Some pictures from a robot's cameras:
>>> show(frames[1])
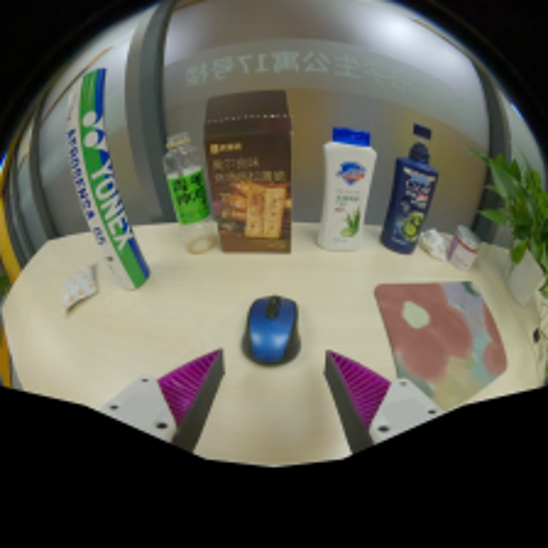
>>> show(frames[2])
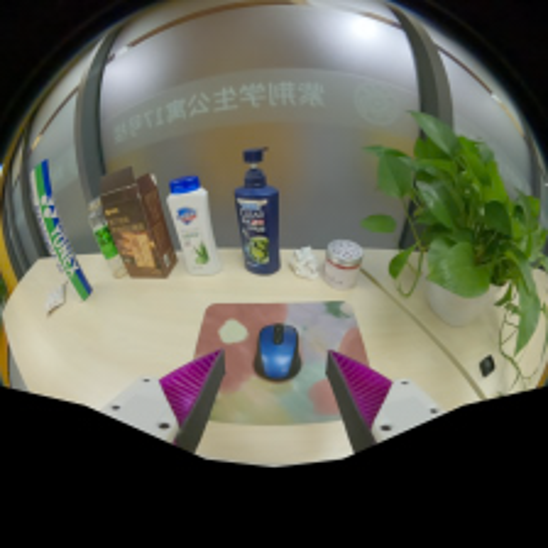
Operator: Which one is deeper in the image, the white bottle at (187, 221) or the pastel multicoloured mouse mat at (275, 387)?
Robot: The white bottle
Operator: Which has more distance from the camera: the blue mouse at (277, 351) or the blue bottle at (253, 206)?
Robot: The blue bottle
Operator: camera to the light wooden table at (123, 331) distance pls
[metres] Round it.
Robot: Roughly 0.32 metres
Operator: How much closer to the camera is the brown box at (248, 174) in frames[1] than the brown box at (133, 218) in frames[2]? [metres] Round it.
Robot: 0.07 metres
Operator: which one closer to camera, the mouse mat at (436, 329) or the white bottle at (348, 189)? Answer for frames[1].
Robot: The mouse mat
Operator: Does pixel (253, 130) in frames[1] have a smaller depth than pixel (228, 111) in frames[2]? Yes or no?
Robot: Yes
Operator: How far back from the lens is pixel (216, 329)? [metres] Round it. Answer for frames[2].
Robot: Roughly 0.33 metres
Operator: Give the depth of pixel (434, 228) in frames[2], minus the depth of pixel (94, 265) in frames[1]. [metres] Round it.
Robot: -0.11 metres
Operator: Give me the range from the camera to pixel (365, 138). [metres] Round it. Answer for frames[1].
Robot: Roughly 0.23 metres
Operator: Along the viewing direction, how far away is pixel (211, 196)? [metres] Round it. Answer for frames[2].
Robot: Roughly 0.54 metres
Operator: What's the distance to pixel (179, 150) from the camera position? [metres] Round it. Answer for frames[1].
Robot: Roughly 0.25 metres
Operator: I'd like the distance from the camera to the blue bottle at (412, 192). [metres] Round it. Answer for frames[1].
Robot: Roughly 0.27 metres
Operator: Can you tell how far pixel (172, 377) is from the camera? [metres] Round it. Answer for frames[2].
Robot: Roughly 0.11 metres
